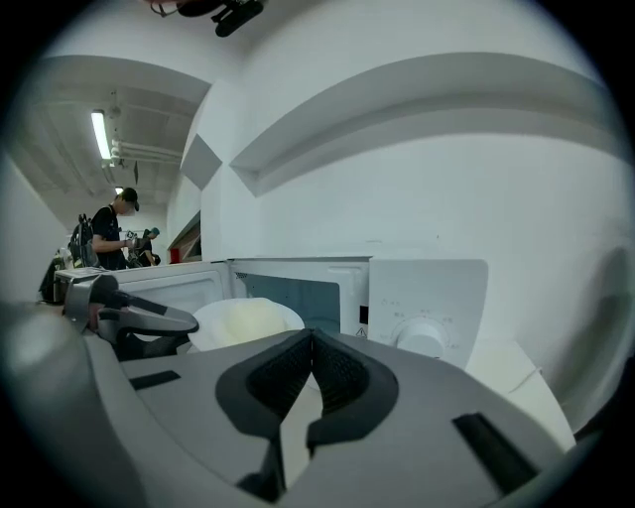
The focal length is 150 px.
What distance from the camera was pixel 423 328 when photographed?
0.095 metres

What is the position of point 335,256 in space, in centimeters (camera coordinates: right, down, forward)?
(2.2, 0.3, 17.5)

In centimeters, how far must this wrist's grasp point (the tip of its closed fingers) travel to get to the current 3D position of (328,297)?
37.8

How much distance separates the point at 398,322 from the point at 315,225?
47.2 cm

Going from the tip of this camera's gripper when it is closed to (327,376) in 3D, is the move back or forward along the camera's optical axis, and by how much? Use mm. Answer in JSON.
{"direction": "back", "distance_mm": 22}

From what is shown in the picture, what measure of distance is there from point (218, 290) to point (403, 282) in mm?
357

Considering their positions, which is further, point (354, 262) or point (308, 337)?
point (354, 262)

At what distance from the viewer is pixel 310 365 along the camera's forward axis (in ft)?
0.322

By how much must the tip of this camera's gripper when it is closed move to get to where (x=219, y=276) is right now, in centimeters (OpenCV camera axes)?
(-21.5, -0.2, 20.0)

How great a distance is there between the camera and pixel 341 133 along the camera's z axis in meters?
0.454

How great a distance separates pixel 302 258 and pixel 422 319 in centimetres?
15.5

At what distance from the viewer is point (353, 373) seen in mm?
66

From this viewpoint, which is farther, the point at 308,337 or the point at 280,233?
the point at 280,233

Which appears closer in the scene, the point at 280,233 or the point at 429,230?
the point at 429,230

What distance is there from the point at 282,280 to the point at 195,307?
268mm

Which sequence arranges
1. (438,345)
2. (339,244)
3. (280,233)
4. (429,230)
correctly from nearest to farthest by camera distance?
1. (438,345)
2. (429,230)
3. (339,244)
4. (280,233)

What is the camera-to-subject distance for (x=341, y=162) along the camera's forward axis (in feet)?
1.531

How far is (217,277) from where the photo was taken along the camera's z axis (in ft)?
0.989

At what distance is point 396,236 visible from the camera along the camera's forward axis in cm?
39.1

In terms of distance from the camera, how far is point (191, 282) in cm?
25.7

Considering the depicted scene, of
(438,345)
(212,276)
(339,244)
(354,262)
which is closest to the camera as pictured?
(438,345)

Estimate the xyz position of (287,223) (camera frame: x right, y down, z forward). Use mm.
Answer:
(-127, -129, 626)

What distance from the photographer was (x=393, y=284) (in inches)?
4.39

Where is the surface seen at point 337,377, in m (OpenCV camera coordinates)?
(0.013, 0.076, 0.076)

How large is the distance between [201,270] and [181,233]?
2.451m

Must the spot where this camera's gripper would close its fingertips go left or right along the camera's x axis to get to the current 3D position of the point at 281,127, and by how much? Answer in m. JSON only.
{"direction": "left", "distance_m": 0.125}

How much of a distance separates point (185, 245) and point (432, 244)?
10.917ft
